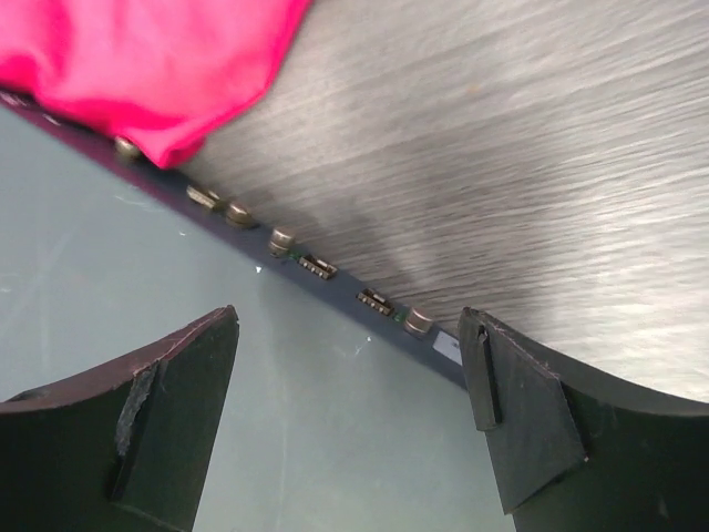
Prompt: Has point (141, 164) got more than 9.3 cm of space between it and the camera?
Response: Yes

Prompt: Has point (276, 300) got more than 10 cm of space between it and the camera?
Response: Yes

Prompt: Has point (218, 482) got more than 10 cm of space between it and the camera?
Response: Yes

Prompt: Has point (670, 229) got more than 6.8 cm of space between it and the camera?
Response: Yes

